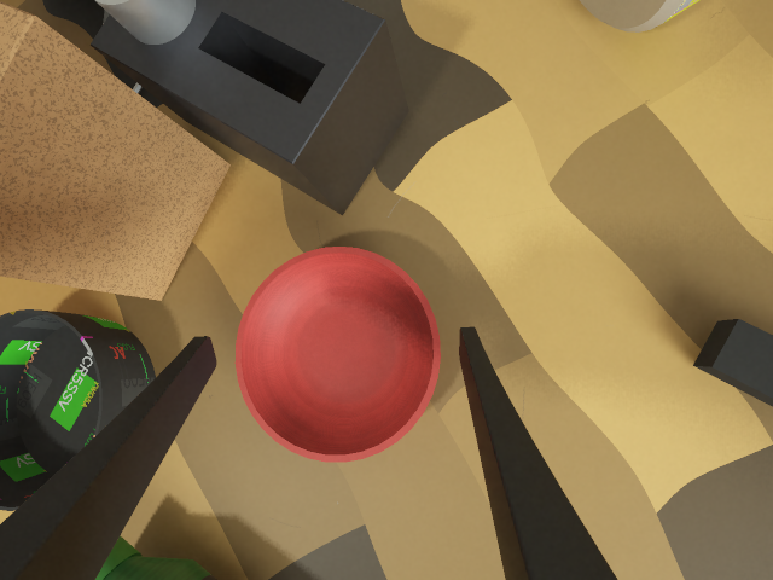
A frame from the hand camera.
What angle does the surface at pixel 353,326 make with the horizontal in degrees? 0
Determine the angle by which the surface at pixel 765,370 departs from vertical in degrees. 90
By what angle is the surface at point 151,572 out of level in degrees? 78
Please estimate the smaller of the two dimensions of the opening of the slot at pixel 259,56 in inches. 0.7
